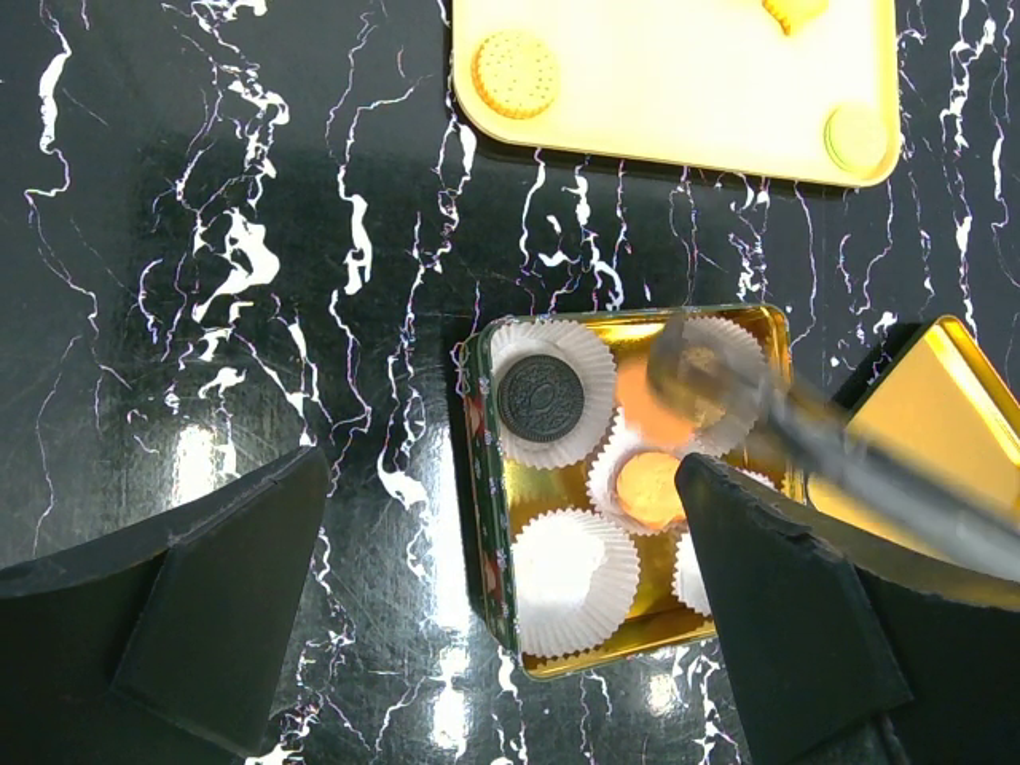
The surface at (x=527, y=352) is 1.7 centimeters above the table.
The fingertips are 18.3 centimeters off the table.
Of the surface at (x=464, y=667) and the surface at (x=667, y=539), the surface at (x=667, y=539) is higher.
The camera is 32.7 centimeters above the table.
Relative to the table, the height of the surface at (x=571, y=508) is 2.3 centimeters.
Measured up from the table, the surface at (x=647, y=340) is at 2.8 centimeters.
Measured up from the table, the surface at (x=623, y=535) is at 3.0 centimeters.
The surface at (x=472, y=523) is 0.0 centimeters above the table.
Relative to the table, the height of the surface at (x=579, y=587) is 2.5 centimeters.
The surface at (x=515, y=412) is 1.9 centimeters above the table.
